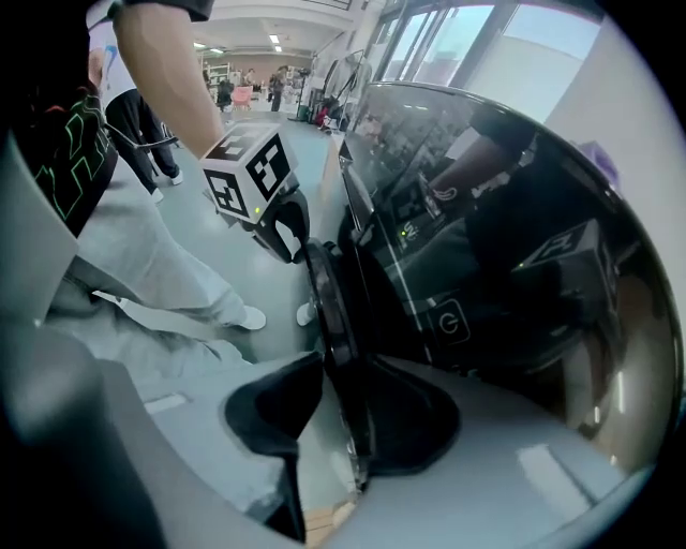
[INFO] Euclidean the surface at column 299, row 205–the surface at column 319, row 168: 170 cm.
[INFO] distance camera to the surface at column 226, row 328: 65 cm.
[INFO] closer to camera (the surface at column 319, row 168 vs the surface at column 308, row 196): The surface at column 308, row 196.
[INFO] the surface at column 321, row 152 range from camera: 181 cm.
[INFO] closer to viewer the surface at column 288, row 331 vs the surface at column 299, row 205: The surface at column 299, row 205.
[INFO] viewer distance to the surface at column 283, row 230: 103 cm.
